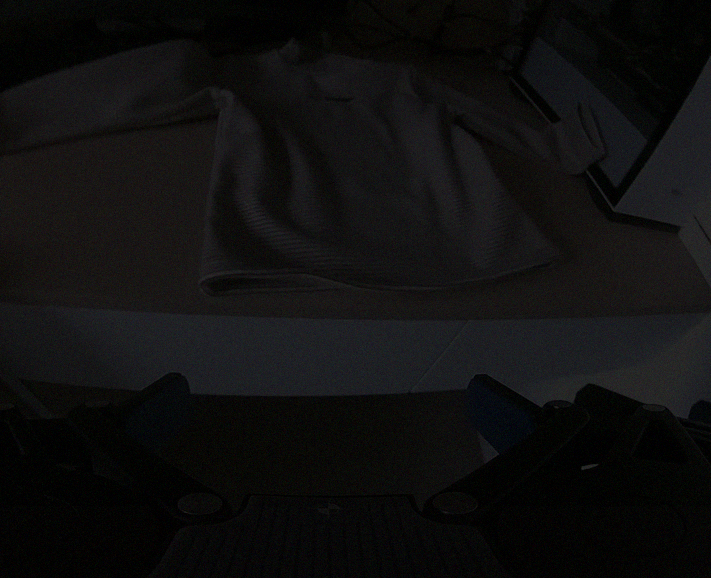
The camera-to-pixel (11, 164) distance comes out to 0.321 metres.
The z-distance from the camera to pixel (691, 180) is 0.462 metres.
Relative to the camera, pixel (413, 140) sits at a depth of 0.467 metres.
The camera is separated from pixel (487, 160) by 0.424 metres.
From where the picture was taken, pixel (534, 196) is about 0.493 metres away.
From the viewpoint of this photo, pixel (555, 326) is 0.407 metres away.
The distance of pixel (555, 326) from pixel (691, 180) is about 0.337 metres.
